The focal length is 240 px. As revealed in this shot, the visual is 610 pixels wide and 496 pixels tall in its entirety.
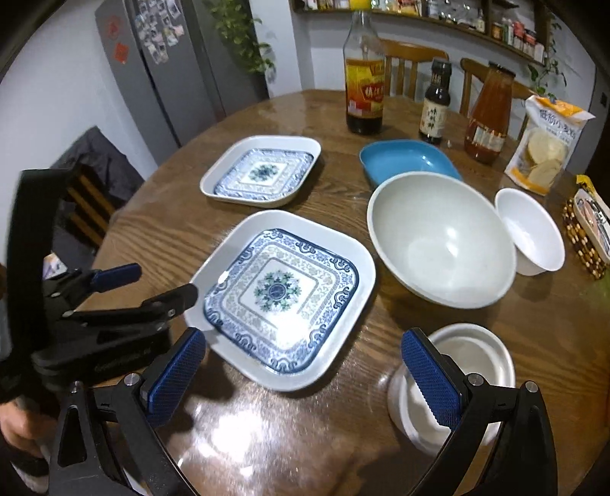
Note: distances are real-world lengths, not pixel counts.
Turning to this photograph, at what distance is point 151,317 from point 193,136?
1384 mm

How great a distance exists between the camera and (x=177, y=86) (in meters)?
0.83

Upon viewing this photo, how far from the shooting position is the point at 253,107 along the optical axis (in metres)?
0.49

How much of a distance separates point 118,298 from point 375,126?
46.1cm

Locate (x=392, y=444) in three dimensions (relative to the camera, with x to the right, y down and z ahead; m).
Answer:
(0.069, 0.141, 0.131)

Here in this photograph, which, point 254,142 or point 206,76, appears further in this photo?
point 206,76

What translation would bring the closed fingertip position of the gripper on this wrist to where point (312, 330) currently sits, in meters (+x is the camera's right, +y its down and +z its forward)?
(0.007, 0.021, 0.060)

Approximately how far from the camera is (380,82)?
265 millimetres

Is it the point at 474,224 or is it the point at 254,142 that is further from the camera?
the point at 254,142

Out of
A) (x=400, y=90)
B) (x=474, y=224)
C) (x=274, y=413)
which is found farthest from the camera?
(x=400, y=90)

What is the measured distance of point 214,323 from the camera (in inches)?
7.90

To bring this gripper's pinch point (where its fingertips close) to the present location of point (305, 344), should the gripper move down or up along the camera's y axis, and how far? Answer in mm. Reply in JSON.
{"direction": "down", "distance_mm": 31}

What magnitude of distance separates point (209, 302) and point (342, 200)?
186mm

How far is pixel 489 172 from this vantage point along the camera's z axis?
282 mm

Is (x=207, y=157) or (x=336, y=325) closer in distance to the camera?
(x=336, y=325)

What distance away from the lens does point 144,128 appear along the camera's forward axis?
1.19m

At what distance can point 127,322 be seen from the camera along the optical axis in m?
0.10

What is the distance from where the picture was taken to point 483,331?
111 millimetres

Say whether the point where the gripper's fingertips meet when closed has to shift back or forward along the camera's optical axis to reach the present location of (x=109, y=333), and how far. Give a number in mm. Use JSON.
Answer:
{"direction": "back", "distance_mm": 44}

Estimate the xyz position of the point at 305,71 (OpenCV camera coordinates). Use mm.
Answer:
(16, -1103, 1043)

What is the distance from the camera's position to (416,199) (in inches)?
8.23

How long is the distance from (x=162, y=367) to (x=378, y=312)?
0.557 feet

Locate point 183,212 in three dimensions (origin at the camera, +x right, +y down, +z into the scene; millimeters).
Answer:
(-167, -68, 294)

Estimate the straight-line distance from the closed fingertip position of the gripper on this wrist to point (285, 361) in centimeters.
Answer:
6.7

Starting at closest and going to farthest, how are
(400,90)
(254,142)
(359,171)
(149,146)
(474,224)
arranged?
(474,224)
(359,171)
(254,142)
(400,90)
(149,146)

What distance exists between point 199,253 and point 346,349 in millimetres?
187

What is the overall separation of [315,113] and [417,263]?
38.4cm
